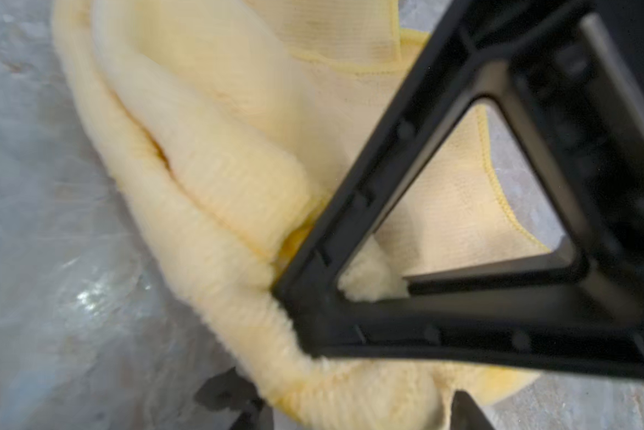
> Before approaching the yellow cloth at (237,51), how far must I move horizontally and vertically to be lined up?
Slide 3.3 centimeters left and 7.5 centimeters up.
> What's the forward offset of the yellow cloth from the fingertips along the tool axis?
Looks like 3.8 centimeters.
